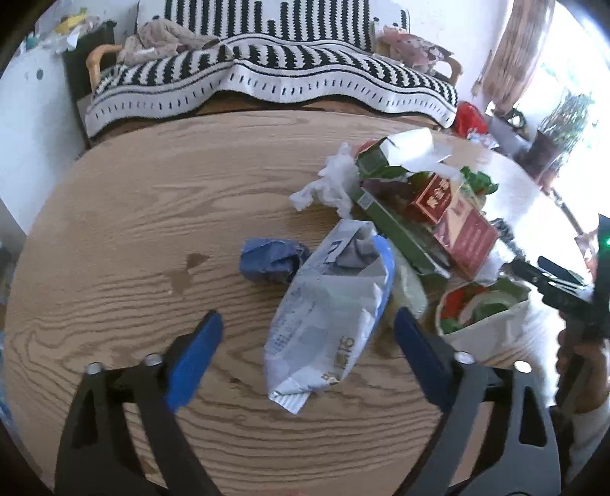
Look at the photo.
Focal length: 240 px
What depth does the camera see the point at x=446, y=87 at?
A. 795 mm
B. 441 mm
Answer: A.
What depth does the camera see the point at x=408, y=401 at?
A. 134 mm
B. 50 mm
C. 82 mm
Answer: A.
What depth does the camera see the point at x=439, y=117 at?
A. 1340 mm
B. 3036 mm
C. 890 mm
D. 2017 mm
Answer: C.
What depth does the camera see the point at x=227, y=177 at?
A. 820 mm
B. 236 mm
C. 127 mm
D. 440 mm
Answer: B.
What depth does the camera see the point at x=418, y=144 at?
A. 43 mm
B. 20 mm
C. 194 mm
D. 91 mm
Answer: C.
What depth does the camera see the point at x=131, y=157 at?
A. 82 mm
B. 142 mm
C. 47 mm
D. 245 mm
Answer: D.
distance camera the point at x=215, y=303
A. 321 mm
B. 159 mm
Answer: B.
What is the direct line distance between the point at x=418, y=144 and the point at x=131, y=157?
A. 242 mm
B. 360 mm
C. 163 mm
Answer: B.
